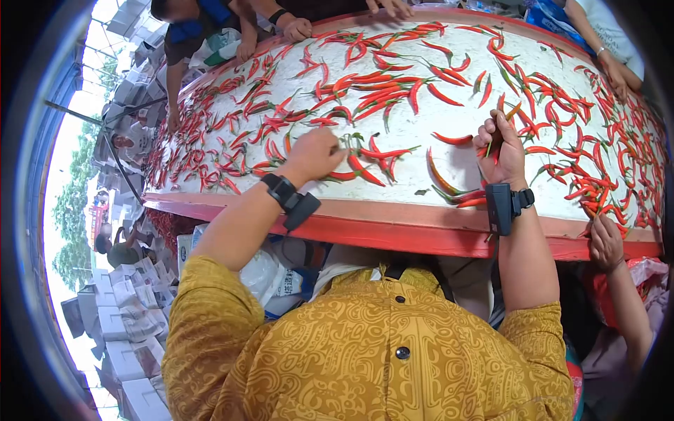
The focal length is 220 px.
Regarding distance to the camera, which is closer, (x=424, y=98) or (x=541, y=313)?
(x=541, y=313)

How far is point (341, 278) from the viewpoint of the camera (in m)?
0.438

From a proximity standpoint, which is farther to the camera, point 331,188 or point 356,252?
point 356,252

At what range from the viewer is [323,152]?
340 mm

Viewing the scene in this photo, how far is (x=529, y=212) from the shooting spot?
0.234 meters

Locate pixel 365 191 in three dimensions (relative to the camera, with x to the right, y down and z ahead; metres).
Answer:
(0.026, -0.039, 0.384)

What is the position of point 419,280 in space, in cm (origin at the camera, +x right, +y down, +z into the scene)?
(12.7, 12.3, 37.5)

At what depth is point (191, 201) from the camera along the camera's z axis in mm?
549

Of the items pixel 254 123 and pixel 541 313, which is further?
pixel 254 123

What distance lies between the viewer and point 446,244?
0.319 metres

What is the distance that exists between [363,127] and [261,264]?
15.90 inches

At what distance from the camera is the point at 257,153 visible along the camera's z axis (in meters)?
0.481

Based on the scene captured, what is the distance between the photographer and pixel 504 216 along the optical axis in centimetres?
23.4

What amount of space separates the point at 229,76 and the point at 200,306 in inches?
32.83

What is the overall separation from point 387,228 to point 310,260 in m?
0.475

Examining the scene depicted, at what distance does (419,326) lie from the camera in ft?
0.606

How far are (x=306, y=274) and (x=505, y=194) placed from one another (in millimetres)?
657

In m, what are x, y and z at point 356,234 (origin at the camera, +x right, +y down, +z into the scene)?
(0.010, 0.035, 0.358)

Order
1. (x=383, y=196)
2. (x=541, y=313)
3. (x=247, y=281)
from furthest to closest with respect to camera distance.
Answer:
(x=247, y=281) → (x=383, y=196) → (x=541, y=313)

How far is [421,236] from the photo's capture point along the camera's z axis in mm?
332

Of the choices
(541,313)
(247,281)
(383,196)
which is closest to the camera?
(541,313)

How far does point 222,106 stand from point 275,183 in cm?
55.2

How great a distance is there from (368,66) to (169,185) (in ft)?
2.775
